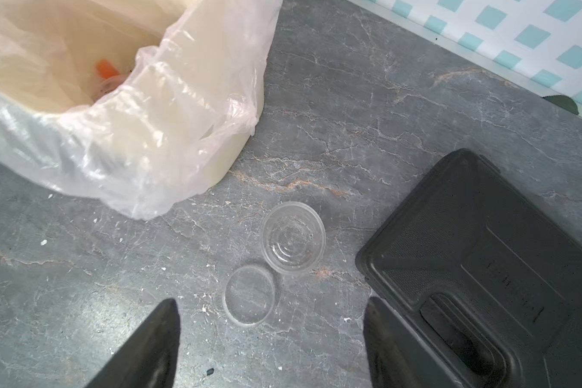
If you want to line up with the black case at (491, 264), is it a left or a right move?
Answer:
right
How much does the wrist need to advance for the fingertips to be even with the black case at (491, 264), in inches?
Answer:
6.5
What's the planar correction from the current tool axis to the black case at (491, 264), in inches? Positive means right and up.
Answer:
(9.0, -5.6)
